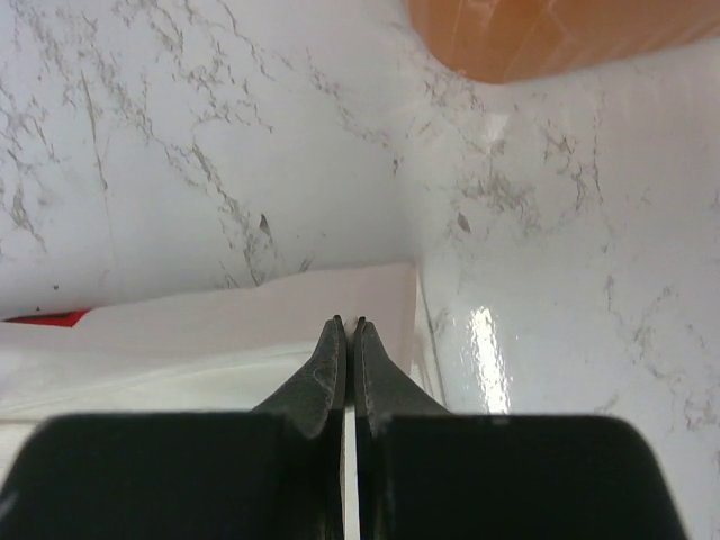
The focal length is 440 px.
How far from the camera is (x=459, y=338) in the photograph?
0.272 m

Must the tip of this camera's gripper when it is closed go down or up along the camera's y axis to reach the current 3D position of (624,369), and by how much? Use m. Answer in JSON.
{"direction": "down", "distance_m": 0.037}

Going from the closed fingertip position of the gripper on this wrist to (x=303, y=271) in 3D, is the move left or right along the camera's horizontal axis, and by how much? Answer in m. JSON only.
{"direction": "left", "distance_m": 0.034}

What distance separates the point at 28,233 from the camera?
318mm

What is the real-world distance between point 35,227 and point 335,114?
234 millimetres

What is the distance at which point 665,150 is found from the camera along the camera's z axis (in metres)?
0.250

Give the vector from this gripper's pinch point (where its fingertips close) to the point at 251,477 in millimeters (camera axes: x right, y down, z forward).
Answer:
(-6, -6, -117)

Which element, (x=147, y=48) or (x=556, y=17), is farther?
(x=147, y=48)

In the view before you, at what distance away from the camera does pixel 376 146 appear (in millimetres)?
277

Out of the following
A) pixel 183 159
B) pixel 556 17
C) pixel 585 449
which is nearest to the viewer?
pixel 585 449

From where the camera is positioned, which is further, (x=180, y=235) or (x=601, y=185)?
(x=180, y=235)

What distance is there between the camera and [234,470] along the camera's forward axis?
0.105 feet

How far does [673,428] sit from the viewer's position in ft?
0.832

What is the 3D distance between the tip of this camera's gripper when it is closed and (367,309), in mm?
120

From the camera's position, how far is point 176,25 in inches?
11.65

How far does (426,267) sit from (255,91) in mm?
160

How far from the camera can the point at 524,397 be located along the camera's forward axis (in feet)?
0.874

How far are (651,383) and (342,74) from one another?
10.41 inches

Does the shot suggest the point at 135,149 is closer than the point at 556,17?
No

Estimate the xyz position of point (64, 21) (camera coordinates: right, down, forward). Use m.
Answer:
(-0.209, -0.177, 0.309)

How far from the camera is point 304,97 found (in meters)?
0.283

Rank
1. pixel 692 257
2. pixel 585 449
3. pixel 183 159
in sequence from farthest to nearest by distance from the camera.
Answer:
pixel 183 159, pixel 692 257, pixel 585 449

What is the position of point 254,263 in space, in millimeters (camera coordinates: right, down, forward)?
(-68, -5, 291)

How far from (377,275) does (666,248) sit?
16.9 centimetres

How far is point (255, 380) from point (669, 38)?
1.006 feet

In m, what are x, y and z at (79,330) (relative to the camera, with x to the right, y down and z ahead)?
(-0.197, 0.042, 0.307)

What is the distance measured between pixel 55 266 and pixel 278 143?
187mm
